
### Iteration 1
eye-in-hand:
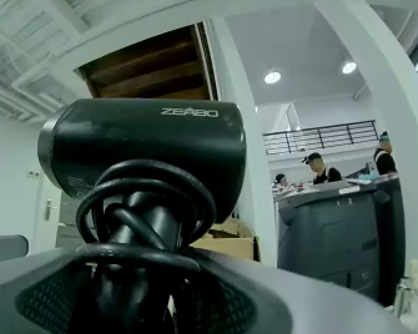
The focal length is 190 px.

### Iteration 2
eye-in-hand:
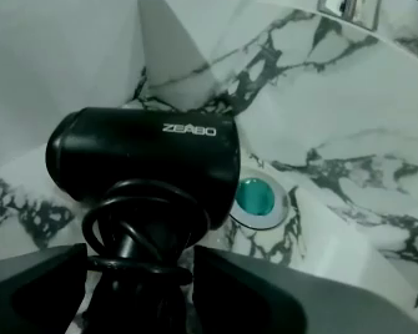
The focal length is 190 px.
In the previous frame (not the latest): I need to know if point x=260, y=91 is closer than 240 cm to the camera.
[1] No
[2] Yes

1

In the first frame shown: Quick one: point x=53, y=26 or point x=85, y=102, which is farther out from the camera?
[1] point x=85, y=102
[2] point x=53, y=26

2

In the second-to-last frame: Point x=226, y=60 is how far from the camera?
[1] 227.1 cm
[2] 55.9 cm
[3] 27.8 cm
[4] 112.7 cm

4

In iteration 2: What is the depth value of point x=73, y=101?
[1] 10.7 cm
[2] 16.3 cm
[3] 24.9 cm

2

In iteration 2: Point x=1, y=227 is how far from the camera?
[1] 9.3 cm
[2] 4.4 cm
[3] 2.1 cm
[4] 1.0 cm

1

